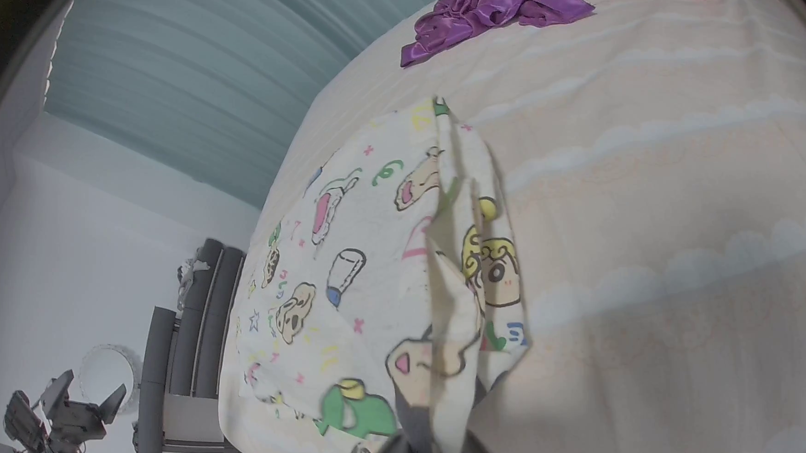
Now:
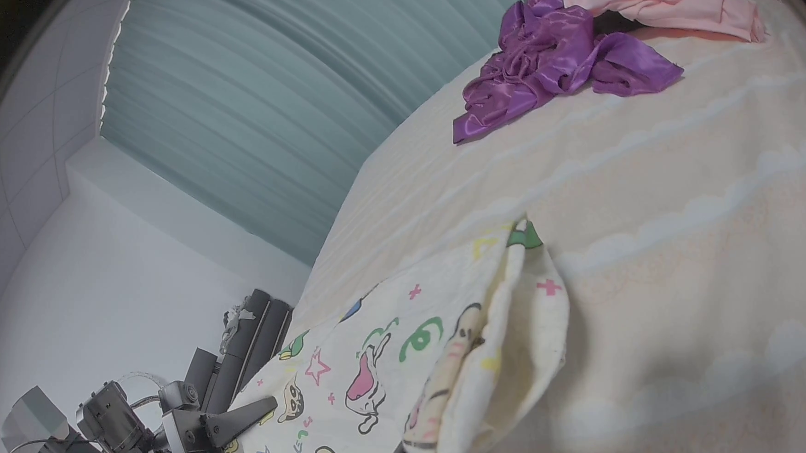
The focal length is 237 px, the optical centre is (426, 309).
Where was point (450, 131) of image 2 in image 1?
[398, 57]
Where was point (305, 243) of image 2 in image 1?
[254, 185]
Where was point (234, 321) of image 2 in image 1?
[188, 274]
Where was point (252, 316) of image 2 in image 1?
[207, 266]
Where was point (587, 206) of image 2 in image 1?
[485, 93]
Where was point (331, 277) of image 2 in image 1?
[287, 193]
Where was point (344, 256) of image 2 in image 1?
[299, 173]
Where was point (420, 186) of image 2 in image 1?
[370, 103]
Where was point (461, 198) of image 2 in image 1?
[400, 104]
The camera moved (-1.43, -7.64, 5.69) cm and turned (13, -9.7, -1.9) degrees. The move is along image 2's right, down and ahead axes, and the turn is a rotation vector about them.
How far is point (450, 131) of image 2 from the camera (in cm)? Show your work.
In image 1: (398, 57)
Lens distortion: too large to triangulate
Depth ≈ 35.8 cm
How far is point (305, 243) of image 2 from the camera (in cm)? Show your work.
In image 1: (254, 185)
Lens distortion: too large to triangulate
Depth ≈ 194.9 cm
